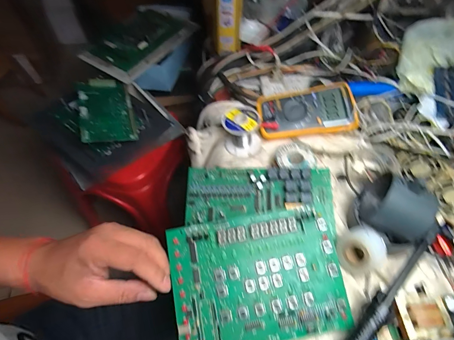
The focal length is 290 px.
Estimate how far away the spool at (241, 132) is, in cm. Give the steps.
Edges: (243, 105), (243, 158)
Physical size ≈ 9.3 cm
Apparent size = 158 − 105 = 53 px
Distance = focal length × physical size / apparent size = 290 × 9.3 / 53 = 50.9 cm
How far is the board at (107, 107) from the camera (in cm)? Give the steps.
Edges: (107, 79), (107, 143)
Physical size ≈ 15.6 cm
Apparent size = 143 − 79 = 64 px
Distance = focal length × physical size / apparent size = 290 × 15.6 / 64 = 70.7 cm
